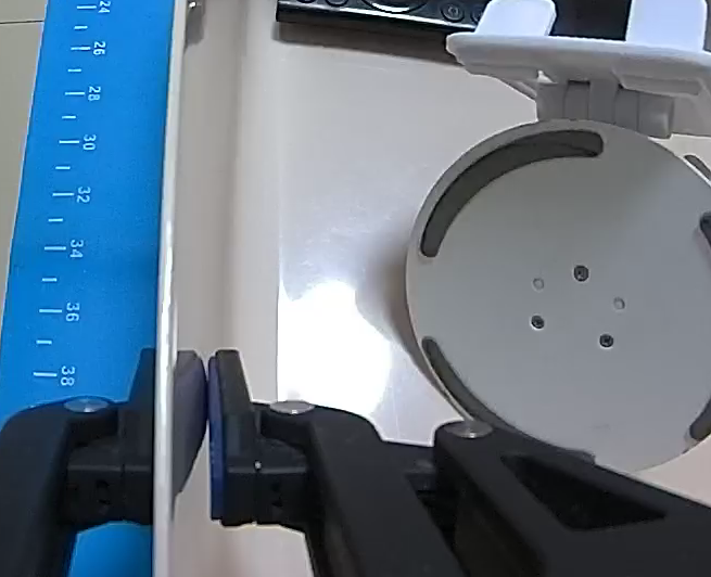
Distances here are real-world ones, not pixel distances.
Q1. What's the spatial distance between the point at (x=16, y=499) and the point at (x=5, y=102)?
A1. 81.1 centimeters

Q2. Estimate the real-world distance between the point at (x=310, y=24) and the white stand at (x=589, y=270).
A2. 13.7 centimeters

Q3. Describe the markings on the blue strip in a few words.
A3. White ruler ticks and numbers

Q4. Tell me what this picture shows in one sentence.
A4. A black gripper is seen from above at the edge of a white surface, with a blue ruled strip on the left and a round white slotted disc and a white plastic object on the right.

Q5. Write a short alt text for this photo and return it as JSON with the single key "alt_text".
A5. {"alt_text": "Black gripper jaws above a white surface, beside a blue strip with ruler markings and a round white disc with curved slots"}

